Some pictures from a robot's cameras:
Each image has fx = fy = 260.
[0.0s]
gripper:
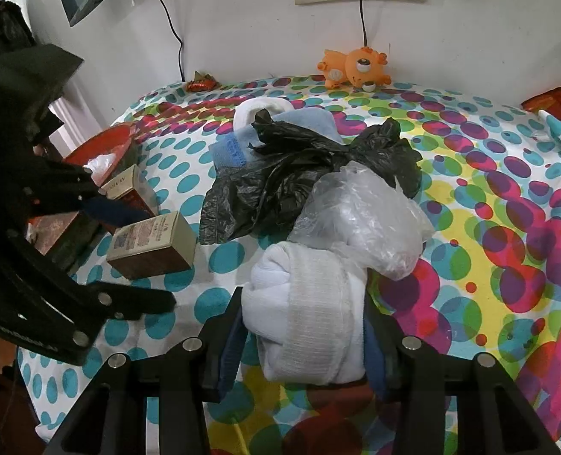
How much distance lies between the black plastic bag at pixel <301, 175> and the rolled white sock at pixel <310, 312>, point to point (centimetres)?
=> 7.2 centimeters
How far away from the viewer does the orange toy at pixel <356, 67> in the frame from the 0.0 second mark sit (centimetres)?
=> 24.6 centimeters
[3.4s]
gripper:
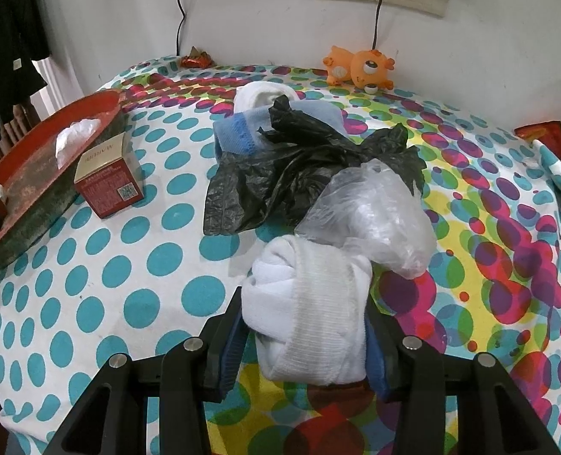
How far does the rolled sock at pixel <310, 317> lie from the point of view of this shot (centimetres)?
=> 8.4 centimeters
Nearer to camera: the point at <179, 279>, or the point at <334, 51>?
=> the point at <179, 279>
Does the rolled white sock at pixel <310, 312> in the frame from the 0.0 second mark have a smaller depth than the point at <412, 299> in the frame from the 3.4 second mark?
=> yes
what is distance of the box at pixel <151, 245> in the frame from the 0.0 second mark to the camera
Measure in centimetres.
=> 14.9 centimeters
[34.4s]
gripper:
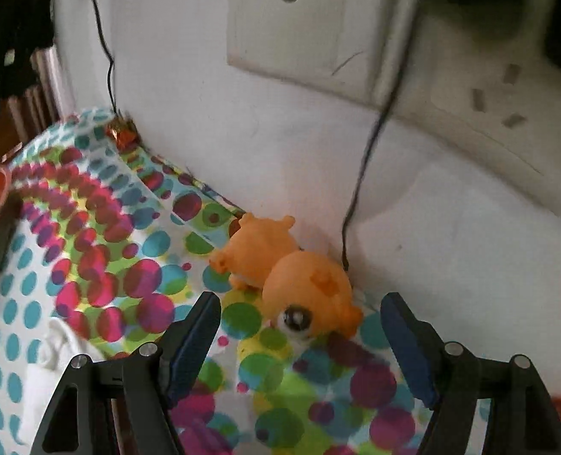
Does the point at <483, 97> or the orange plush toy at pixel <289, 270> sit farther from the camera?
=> the orange plush toy at pixel <289, 270>
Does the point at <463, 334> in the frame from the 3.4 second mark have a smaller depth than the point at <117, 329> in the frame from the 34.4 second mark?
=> yes
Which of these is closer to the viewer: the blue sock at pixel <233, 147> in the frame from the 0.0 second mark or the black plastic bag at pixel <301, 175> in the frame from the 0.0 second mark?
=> the black plastic bag
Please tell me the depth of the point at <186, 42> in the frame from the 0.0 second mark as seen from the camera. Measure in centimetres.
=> 38.3 centimeters
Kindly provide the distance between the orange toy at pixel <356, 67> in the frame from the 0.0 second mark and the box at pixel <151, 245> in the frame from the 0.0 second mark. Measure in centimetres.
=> 26.9 centimeters
